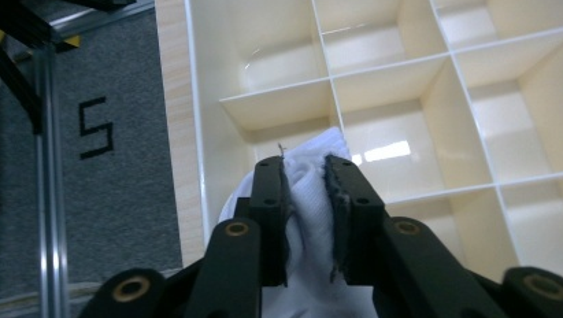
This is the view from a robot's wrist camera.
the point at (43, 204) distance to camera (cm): 89.0
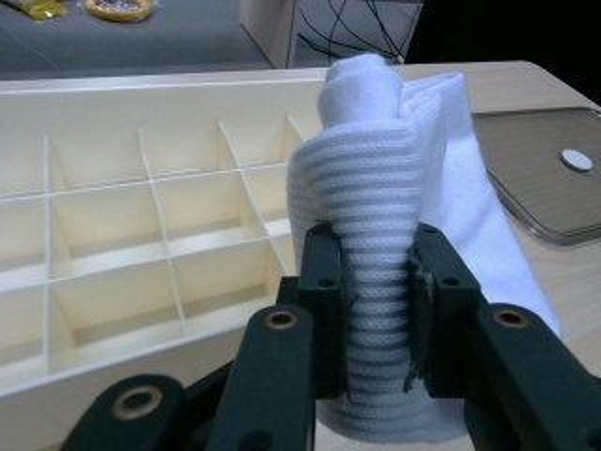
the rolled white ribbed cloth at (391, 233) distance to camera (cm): 9.1
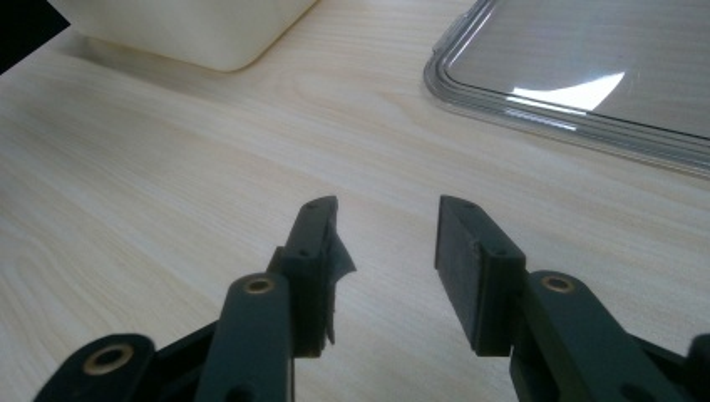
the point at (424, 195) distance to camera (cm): 17.5
